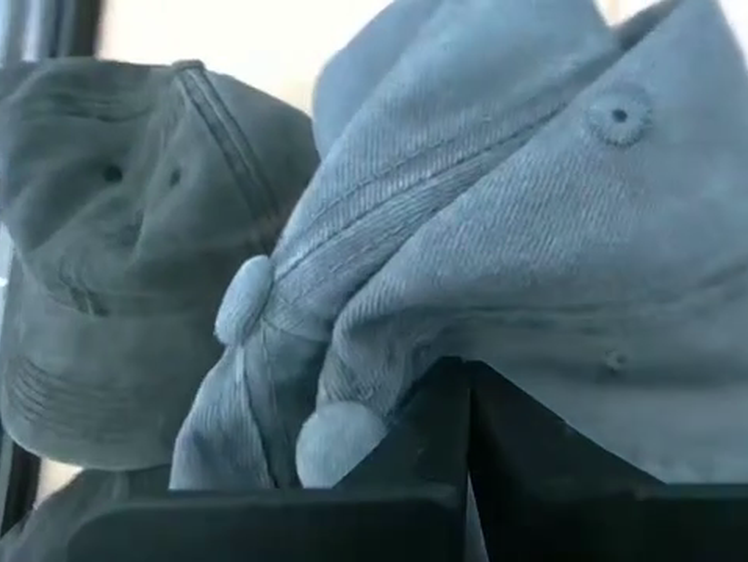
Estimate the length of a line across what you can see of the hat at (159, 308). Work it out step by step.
Real size: about 20.5 cm
Opposite edges: (148, 66), (167, 463)
Size in pixels = sqrt((167 - 148)^2 + (463 - 66)^2) = 397 px
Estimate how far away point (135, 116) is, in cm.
26.0
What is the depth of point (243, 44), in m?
0.291
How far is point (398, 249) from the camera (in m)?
0.094
